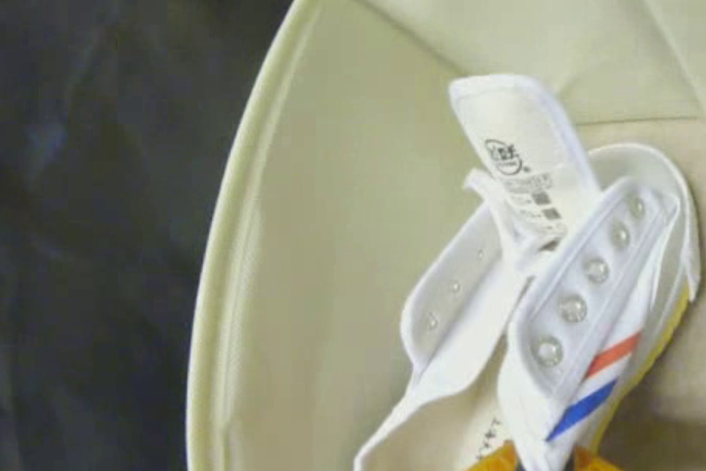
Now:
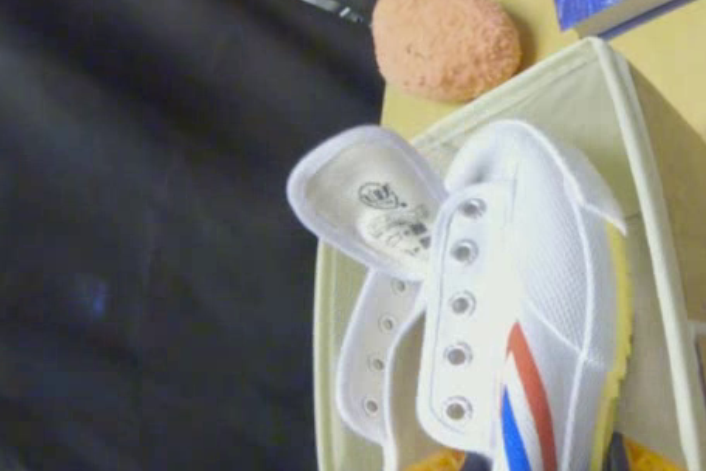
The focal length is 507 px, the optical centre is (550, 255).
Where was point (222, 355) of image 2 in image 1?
[129, 214]
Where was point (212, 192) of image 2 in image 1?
[173, 16]
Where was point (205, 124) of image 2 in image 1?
out of view
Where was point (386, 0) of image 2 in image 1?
out of view
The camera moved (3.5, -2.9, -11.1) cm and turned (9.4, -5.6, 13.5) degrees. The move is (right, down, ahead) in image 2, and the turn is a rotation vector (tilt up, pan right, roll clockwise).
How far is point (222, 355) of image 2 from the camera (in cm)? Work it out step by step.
Match in image 1: (129, 214)
Lens distortion: too large to triangulate
Depth by eye ≈ 48.7 cm
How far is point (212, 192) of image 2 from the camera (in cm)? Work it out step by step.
Match in image 1: (173, 16)
Lens distortion: too large to triangulate
Depth by eye ≈ 50.8 cm
